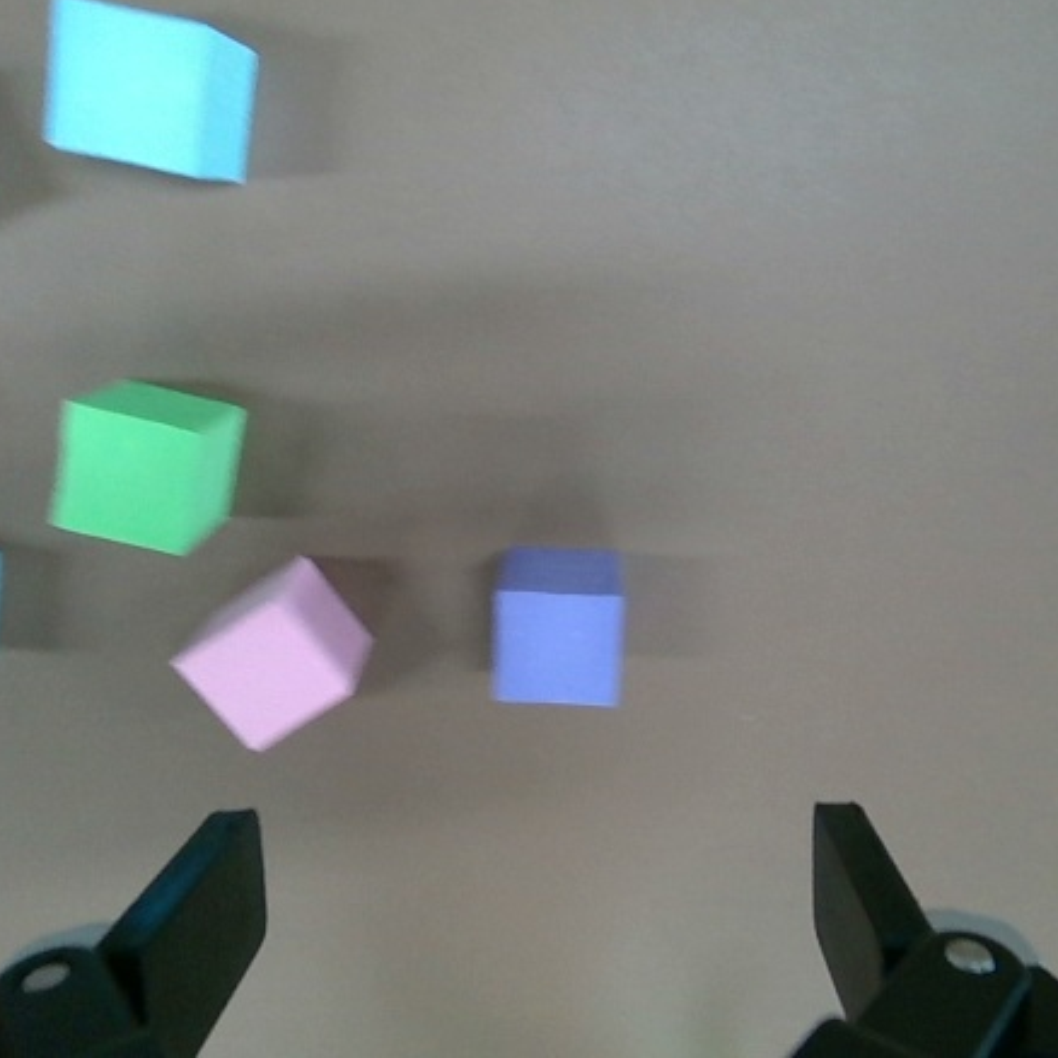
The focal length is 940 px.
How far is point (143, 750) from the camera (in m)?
0.532
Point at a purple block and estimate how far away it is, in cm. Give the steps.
Location: (274, 660)
Edges: (214, 709), (344, 605)
Span in the image = √((344 - 214)² + (709 - 605)²) = 166 px
Physical span ≈ 8.1 cm
Distance = focal length × physical span / span in the image = 940 × 8.1 / 166 = 45.9 cm
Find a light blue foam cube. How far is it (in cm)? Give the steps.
Location: (150, 90)
Edges: (132, 162), (163, 16)
Span in the image = √((163 - 132)² + (162 - 16)²) = 149 px
Physical span ≈ 6.0 cm
Distance = focal length × physical span / span in the image = 940 × 6.0 / 149 = 37.9 cm
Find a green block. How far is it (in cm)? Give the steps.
Location: (146, 452)
Edges: (62, 447), (235, 484)
Span in the image = √((235 - 62)² + (484 - 447)²) = 177 px
Physical span ≈ 8.1 cm
Distance = focal length × physical span / span in the image = 940 × 8.1 / 177 = 43.0 cm
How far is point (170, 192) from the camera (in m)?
0.448
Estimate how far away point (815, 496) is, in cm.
49.9
